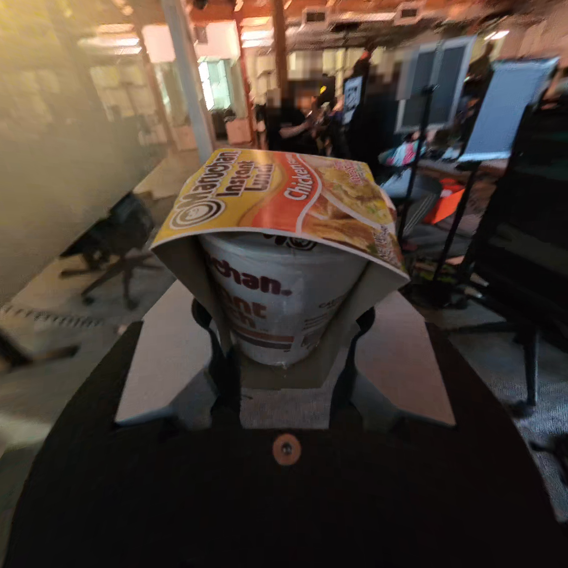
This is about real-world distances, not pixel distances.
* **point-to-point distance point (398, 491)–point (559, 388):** 1.6 m
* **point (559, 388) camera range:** 1.0 m
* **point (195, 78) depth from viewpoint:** 2.6 m
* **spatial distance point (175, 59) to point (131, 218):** 2.0 m
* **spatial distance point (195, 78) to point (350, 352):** 3.5 m
